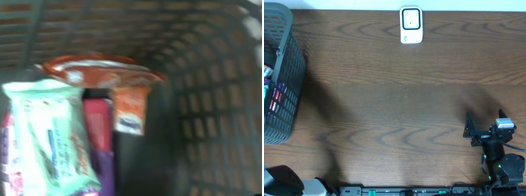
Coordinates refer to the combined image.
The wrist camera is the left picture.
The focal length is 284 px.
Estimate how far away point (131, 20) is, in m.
0.265
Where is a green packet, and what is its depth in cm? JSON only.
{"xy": [51, 150], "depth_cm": 29.0}
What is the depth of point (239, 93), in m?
0.330
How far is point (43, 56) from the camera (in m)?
0.311
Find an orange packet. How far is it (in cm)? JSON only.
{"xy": [104, 69], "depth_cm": 34.8}
